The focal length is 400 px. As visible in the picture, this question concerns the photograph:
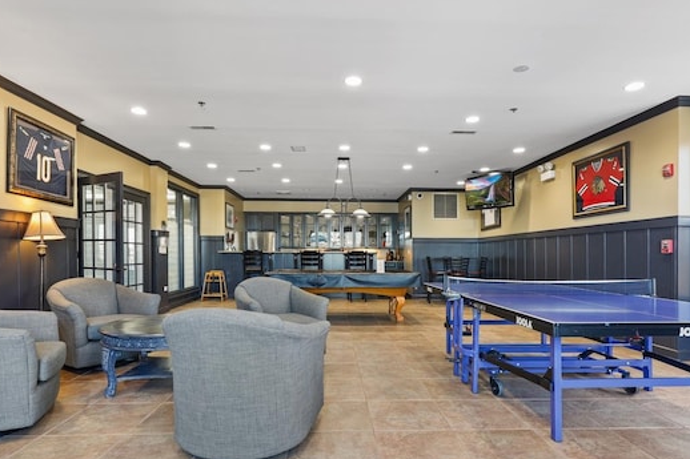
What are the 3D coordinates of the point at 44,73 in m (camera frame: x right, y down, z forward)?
(-2.76, -1.42, 3.69)

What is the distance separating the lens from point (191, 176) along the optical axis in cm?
849

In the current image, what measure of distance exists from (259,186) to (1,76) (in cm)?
615

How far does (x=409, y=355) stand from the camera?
4.35 metres

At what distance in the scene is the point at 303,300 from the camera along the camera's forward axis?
13.6 ft

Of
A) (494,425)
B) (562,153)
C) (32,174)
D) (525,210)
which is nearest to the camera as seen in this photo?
(494,425)

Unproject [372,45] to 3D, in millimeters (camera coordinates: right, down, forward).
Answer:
(216, -1461, 3236)

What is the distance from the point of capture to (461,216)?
1008 cm

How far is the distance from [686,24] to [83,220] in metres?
6.49

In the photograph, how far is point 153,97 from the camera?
13.9 ft

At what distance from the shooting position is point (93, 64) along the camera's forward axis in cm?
349

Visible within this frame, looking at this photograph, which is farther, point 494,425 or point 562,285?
point 562,285

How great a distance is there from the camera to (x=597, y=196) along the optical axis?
5557 millimetres

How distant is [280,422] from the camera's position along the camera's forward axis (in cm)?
206

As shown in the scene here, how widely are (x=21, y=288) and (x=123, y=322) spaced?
1519 millimetres

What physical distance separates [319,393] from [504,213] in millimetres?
7293

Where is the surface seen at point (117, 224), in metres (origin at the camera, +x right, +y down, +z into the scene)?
(-2.90, -0.06, 5.03)

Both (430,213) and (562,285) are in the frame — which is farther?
(430,213)

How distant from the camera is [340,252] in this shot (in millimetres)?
10536

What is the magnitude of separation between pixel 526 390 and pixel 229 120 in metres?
4.36

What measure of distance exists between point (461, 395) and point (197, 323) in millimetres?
2217

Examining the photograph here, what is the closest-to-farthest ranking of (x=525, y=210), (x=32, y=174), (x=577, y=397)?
(x=577, y=397) < (x=32, y=174) < (x=525, y=210)

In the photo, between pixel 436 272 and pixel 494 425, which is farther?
pixel 436 272
